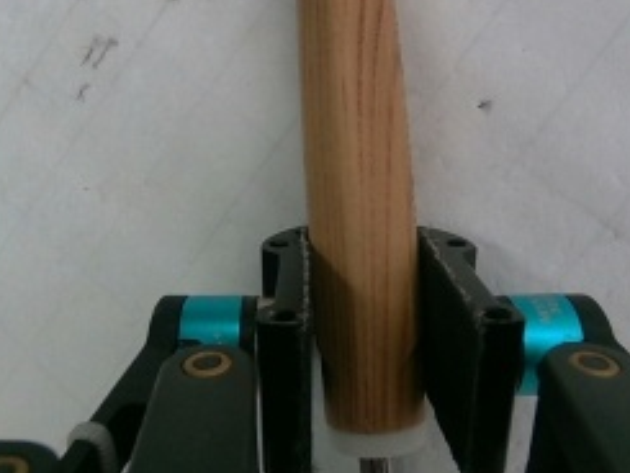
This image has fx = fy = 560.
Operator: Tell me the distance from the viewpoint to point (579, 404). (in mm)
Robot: approx. 60 mm
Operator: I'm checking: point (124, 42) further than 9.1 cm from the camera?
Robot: yes
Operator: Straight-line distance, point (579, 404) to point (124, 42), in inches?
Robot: approx. 4.4 in
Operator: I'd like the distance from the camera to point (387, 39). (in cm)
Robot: approx. 9.2 cm
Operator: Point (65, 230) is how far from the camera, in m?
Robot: approx. 0.122 m
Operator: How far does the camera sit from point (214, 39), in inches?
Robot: approx. 4.6 in
